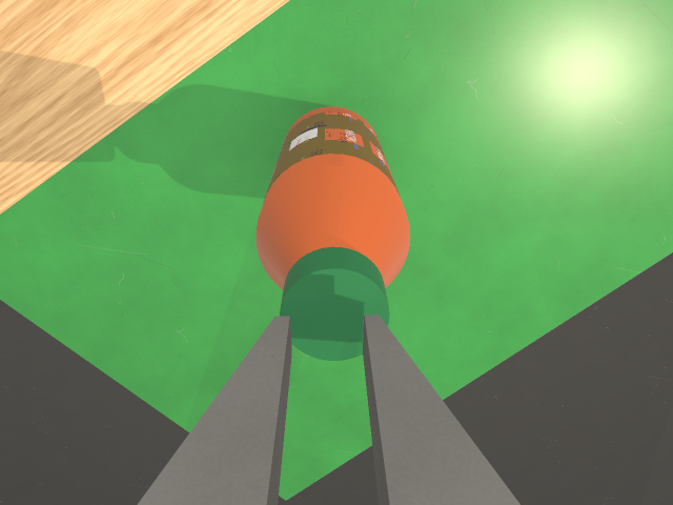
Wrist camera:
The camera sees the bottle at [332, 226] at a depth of 15.0 cm.
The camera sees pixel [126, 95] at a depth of 26.2 cm.
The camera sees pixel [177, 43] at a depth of 25.1 cm.
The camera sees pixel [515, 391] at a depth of 132.5 cm.
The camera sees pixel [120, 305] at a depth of 32.0 cm.
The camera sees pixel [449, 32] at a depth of 25.1 cm.
